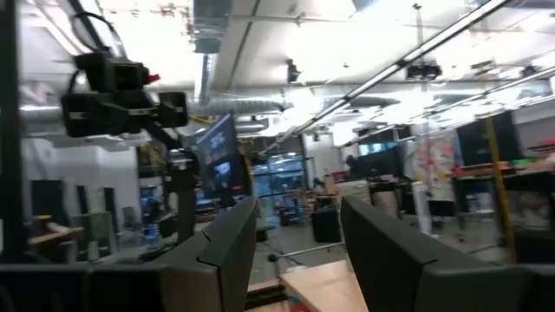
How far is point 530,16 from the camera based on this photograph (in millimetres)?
3690

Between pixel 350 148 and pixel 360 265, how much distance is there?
5.578 m

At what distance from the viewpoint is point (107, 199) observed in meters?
4.575

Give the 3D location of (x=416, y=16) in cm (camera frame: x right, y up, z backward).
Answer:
(173.4, 174.0, -342.7)

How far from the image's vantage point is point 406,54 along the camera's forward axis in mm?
3828

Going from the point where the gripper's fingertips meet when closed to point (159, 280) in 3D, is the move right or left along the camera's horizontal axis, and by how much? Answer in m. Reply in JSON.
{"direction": "left", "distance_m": 0.025}

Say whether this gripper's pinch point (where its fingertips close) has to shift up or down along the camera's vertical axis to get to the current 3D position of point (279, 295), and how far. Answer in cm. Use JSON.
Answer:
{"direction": "down", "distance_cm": 35.4}

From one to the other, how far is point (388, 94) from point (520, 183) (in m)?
3.182

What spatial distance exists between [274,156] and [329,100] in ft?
4.928

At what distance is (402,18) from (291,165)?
3.030m

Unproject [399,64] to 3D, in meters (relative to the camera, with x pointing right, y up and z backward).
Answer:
(1.711, 1.299, -3.869)

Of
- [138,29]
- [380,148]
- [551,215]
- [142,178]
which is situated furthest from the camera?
[380,148]

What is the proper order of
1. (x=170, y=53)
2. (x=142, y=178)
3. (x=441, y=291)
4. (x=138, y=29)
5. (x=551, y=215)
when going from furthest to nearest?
(x=142, y=178) → (x=170, y=53) → (x=138, y=29) → (x=551, y=215) → (x=441, y=291)

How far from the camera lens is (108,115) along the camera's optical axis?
398mm

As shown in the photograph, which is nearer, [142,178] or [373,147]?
[142,178]

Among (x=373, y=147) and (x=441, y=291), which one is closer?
(x=441, y=291)

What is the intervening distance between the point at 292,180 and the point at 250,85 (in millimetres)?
1966

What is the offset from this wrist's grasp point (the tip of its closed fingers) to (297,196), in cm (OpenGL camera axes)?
(40.1, -70.6, -530.2)

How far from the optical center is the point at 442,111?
5392 millimetres

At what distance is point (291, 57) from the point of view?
402.2 cm

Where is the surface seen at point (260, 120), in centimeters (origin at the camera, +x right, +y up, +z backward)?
(-29.4, 75.9, -556.2)

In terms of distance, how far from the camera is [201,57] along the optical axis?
10.967 feet

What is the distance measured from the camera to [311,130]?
18.236 ft

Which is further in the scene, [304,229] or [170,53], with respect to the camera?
[304,229]

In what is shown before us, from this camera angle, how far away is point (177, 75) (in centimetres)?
394.4

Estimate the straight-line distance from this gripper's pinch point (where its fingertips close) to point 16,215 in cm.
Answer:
73.9

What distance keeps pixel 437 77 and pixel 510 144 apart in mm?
2671
